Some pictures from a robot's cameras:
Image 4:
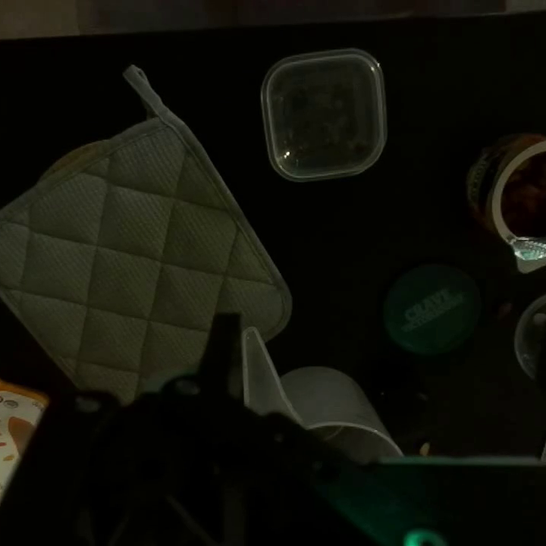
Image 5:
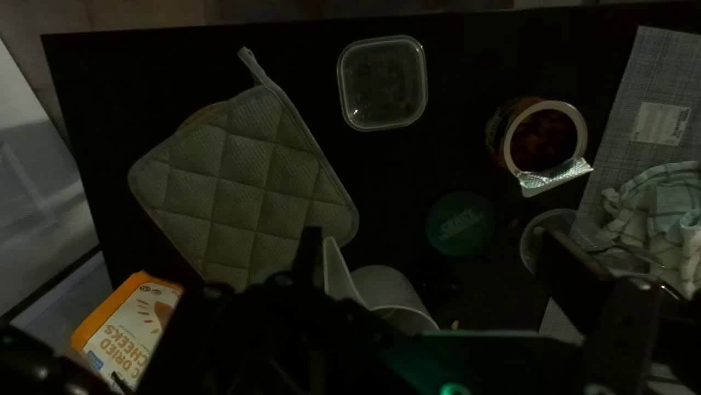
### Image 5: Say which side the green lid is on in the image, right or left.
right

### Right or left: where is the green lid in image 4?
right

